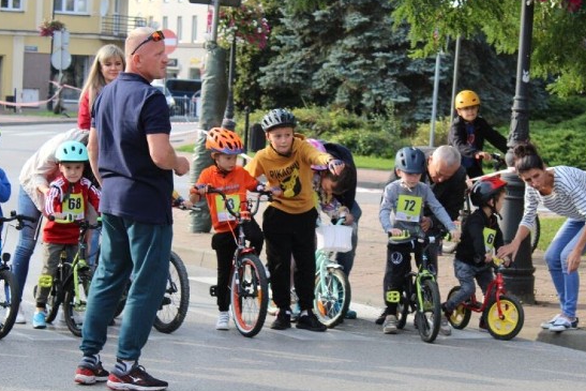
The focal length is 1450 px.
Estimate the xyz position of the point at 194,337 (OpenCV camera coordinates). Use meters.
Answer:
(-0.68, 0.99, 10.09)

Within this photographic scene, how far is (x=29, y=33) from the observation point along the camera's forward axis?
226ft

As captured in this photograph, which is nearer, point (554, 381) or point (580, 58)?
point (554, 381)

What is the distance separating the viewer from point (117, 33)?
2824 inches

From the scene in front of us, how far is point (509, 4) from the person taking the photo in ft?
51.3

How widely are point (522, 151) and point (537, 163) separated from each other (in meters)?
0.15

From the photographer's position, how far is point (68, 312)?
10.0m

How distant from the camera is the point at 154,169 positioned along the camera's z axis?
7.86m

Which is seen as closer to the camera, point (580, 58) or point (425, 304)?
point (425, 304)

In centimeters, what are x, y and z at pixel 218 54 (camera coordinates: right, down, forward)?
(-87, -163, 1686)

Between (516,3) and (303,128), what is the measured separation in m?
20.6

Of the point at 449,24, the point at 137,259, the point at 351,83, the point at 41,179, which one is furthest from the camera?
the point at 351,83

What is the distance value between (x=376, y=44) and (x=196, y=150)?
71.5 feet

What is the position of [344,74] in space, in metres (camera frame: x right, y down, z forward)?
(1.35, -3.18, 38.18)

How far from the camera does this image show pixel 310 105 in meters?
39.7

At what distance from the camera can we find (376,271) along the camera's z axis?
13.9 metres

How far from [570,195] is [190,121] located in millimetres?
50032

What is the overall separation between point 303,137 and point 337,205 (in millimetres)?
672

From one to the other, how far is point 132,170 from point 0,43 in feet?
205

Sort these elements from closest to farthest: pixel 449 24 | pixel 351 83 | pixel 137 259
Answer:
1. pixel 137 259
2. pixel 449 24
3. pixel 351 83

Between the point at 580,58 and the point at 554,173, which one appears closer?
the point at 554,173

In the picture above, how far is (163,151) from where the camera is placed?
7612 millimetres

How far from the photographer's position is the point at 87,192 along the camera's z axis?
997 cm
